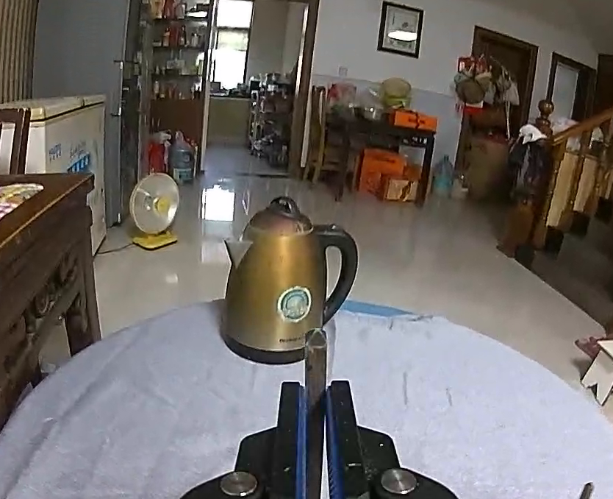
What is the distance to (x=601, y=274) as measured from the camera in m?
2.432

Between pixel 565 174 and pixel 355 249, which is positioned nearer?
pixel 355 249

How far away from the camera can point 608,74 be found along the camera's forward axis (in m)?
4.490

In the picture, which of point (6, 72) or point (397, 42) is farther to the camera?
point (397, 42)

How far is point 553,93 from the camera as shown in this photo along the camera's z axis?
484.3cm

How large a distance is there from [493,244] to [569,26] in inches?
137.20

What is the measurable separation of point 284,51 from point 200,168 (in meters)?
1.554

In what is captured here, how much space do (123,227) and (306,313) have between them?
254.3 centimetres

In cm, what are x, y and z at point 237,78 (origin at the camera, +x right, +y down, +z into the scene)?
(-75.4, -187.8, 465.0)

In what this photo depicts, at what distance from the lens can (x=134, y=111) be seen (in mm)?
3022

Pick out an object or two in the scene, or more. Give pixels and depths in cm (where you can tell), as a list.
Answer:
- thin flat metal utensil (314, 480)
- bronze kettle (287, 300): 63.0 cm

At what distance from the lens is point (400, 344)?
2.447 ft

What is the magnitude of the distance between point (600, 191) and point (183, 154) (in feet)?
12.038

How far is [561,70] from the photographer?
4730 mm

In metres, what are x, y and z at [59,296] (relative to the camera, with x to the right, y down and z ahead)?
(-0.444, 0.078, 0.718)

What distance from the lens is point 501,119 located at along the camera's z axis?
189.43 inches

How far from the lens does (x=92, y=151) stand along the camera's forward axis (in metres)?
2.162

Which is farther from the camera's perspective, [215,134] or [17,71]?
[215,134]
